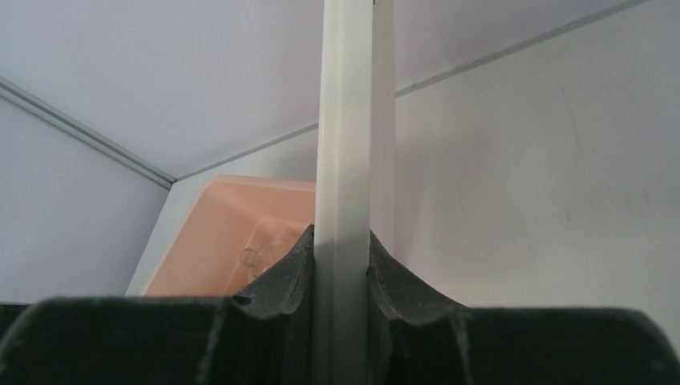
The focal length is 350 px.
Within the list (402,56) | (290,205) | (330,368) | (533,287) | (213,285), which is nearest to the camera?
(330,368)

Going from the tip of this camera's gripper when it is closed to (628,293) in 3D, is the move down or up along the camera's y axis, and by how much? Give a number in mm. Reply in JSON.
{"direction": "down", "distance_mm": 66}

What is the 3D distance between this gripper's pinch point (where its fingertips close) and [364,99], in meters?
0.063

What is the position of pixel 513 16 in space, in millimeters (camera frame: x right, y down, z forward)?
(230, -238, 462)

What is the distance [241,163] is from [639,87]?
0.666 meters

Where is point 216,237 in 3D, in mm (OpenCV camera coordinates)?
(-181, 63, 494)

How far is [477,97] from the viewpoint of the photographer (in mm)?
472

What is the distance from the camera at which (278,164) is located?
67.3 centimetres

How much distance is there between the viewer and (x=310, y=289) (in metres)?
0.098

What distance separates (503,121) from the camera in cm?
42.9

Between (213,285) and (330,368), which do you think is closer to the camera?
(330,368)

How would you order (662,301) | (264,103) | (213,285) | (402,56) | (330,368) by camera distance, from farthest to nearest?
(264,103)
(402,56)
(213,285)
(662,301)
(330,368)

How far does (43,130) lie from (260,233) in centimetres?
60.2

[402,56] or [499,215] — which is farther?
[402,56]

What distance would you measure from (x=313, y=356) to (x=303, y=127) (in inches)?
25.02

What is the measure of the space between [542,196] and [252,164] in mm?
551

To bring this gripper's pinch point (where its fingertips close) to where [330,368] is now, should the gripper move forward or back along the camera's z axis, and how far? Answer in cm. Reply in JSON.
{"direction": "back", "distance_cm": 5.9}

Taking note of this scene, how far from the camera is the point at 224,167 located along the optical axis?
0.797 m

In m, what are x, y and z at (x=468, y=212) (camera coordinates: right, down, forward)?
(0.144, 0.023, 0.395)

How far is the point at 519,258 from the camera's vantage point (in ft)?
1.113

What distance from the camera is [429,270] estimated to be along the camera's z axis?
1.266 ft

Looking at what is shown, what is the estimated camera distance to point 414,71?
55.7 centimetres

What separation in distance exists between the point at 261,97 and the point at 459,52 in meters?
0.355

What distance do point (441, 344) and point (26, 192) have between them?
0.943m

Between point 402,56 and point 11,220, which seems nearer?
point 402,56

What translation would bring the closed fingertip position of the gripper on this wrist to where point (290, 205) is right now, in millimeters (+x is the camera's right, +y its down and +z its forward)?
(-63, -1, 276)

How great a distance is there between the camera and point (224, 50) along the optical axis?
567 millimetres
